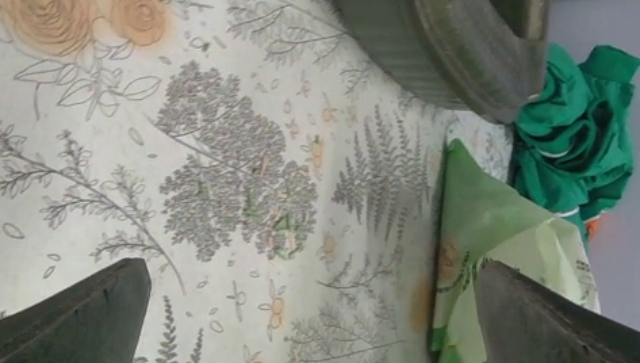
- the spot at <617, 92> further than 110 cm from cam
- no
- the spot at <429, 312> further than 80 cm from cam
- no
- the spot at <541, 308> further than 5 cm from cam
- yes
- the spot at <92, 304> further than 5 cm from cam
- yes
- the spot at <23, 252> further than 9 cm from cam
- yes
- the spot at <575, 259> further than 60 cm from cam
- no
